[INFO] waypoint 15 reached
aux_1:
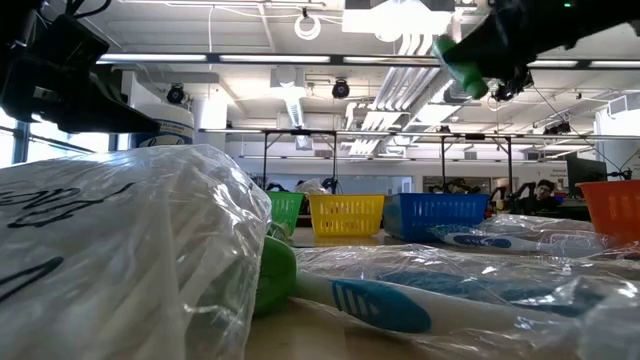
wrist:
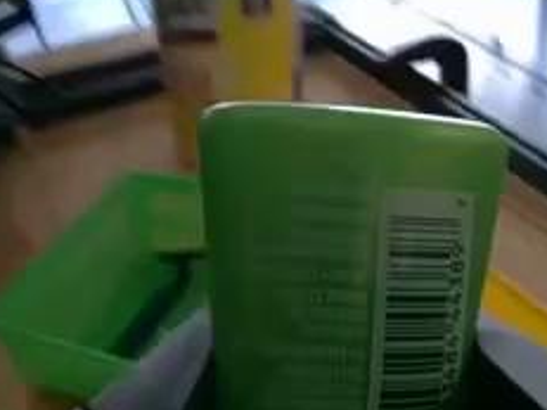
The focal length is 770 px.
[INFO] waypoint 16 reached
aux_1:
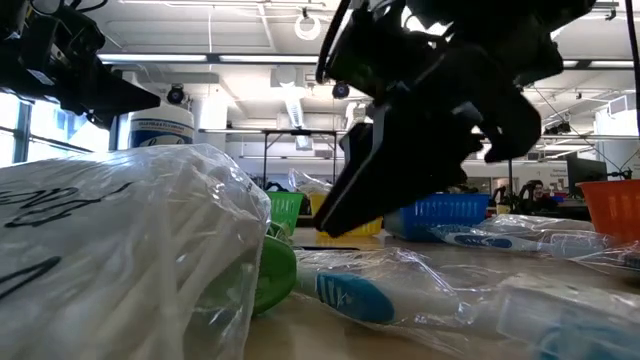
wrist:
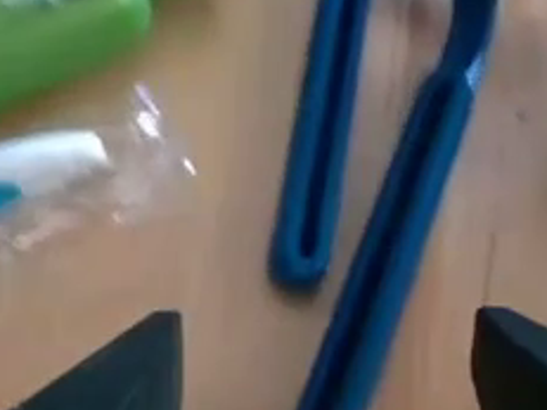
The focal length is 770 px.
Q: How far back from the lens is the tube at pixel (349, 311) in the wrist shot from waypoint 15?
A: 8.2cm.
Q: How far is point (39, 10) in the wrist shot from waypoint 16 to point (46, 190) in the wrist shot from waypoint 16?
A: 3.1cm.
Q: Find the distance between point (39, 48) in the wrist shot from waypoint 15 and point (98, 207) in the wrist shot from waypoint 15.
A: 39.5cm.
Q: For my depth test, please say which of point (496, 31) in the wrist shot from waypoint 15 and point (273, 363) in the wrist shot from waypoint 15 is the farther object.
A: Point (496, 31) in the wrist shot from waypoint 15.
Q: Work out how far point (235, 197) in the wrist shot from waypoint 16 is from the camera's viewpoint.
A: 13.7cm.
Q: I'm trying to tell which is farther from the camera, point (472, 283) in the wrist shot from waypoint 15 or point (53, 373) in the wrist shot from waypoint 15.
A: Point (53, 373) in the wrist shot from waypoint 15.
